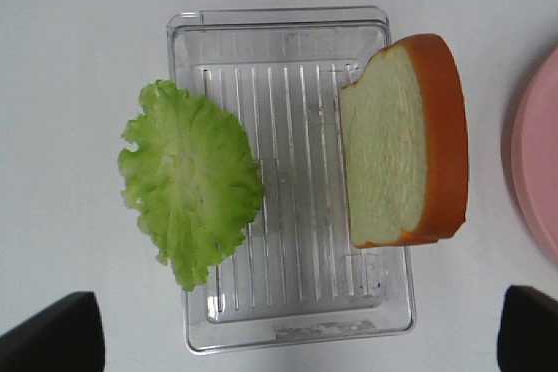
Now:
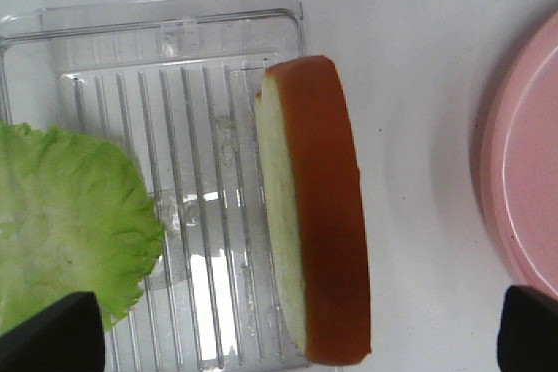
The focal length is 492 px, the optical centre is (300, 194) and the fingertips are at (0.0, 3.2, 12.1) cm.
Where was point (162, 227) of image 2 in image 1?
[262, 186]
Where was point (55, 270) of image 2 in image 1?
[195, 203]
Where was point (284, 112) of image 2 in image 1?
[412, 62]
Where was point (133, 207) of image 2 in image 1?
[244, 167]
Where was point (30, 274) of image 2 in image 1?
[184, 199]
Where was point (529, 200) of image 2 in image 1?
[547, 182]
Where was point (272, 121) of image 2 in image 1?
[393, 75]
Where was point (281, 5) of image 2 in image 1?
[377, 17]
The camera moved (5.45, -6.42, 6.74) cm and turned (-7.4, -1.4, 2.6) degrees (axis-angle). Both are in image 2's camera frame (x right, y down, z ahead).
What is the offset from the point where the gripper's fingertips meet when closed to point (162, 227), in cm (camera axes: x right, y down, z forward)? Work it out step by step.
Same point in image 1: (262, 186)
Lens distortion: small
Corrected for the turn = (262, 186) rotated by (7.4, 1.4, -2.6) degrees = (272, 124)
Parallax in x = 272 - 162 = 110 px
Pixels from centre = 272 - 300 = -28 px
Depth = (focal length * move right - pixels from centre * move ahead) / parallax = (492 * 5.45 - (-28) * 6.74) / 110 = (2681.4 - (-188.72)) / 110 = 2870.12 / 110 = 26.1 cm
Right of the camera = (x - centre x) * depth / focal length = (162 - 300) * 26.1 / 492 = -7.3 cm
Down from the camera = (y - centre y) * depth / focal length = (227 - 194) * 26.1 / 492 = 1.8 cm
From the fingertips = (right, down, depth) - fingertips = (-7.3, 1.8, 26.1) - (0.0, 3.2, 12.1) = (-7.3, -1.4, 14.0) cm
Between the fingers? no
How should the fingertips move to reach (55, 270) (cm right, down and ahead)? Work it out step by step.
Same point in image 1: (195, 203)
Lens distortion: small
Corrected for the turn = (195, 203) rotated by (7.4, 1.4, -2.6) degrees = (206, 144)
Parallax in x = 206 - 55 = 151 px
Pixels from centre = 206 - 300 = -94 px
Depth = (focal length * move right - pixels from centre * move ahead) / parallax = (492 * 5.45 - (-94) * 6.74) / 151 = (2681.4 - (-633.56)) / 151 = 3314.96 / 151 = 22.0 cm
Right of the camera = (x - centre x) * depth / focal length = (55 - 300) * 22.0 / 492 = -11.0 cm
Down from the camera = (y - centre y) * depth / focal length = (270 - 194) * 22.0 / 492 = 3.4 cm
From the fingertips = (right, down, depth) - fingertips = (-11.0, 3.4, 22.0) - (0.0, 3.2, 12.1) = (-11.0, 0.2, 9.9) cm
Between the fingers? no
